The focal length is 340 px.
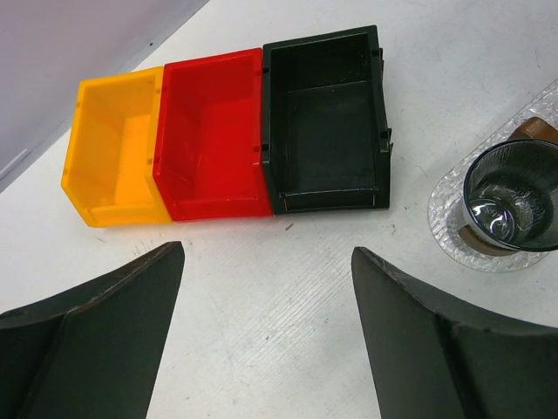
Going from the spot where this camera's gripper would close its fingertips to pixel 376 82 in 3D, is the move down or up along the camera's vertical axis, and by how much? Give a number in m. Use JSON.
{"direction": "up", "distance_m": 0.142}

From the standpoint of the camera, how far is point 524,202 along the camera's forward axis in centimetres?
29.3

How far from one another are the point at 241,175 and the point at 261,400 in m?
0.252

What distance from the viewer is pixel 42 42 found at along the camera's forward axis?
0.458 m

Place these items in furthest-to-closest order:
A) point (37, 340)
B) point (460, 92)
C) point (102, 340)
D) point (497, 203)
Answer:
1. point (460, 92)
2. point (497, 203)
3. point (102, 340)
4. point (37, 340)

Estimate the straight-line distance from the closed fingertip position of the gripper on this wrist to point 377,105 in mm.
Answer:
230

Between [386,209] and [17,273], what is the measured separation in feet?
1.640

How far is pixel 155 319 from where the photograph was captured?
0.119m

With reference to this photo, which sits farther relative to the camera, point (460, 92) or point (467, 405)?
point (460, 92)

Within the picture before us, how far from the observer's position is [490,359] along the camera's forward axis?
2.04 inches

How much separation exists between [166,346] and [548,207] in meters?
0.399

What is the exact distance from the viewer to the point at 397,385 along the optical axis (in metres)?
0.092

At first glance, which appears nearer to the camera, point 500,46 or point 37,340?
point 37,340

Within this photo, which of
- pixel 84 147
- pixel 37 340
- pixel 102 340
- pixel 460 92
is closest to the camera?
pixel 37 340

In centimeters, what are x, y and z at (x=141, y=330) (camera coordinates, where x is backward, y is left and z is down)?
(-10.7, 4.3, 3.7)

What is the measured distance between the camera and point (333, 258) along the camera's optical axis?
372mm

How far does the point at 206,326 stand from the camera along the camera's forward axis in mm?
388

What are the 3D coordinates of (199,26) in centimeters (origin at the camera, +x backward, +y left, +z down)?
(-50.8, 11.7, -27.9)

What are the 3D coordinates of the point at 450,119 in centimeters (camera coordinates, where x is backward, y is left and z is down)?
(-37.9, -19.3, -10.5)

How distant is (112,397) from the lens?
89mm

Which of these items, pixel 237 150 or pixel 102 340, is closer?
pixel 102 340

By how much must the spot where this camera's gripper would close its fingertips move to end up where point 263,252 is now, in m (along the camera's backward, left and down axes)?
(-0.244, 0.011, 0.028)

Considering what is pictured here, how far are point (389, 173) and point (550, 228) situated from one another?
13.0cm

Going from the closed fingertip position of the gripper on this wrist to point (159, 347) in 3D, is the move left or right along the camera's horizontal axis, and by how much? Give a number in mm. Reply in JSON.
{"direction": "left", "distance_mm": 38}

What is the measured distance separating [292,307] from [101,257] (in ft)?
0.858

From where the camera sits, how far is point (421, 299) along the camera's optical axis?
86mm

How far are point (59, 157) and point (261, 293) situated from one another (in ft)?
1.236
